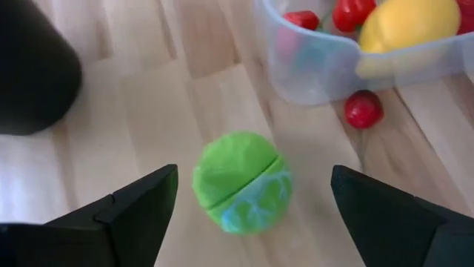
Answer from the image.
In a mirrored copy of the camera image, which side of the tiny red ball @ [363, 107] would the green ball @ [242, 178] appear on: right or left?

right

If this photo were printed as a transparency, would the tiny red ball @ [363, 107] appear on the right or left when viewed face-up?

right

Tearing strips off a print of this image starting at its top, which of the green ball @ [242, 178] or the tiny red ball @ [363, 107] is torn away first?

the tiny red ball

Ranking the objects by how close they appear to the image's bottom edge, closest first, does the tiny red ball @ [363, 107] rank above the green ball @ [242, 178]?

no

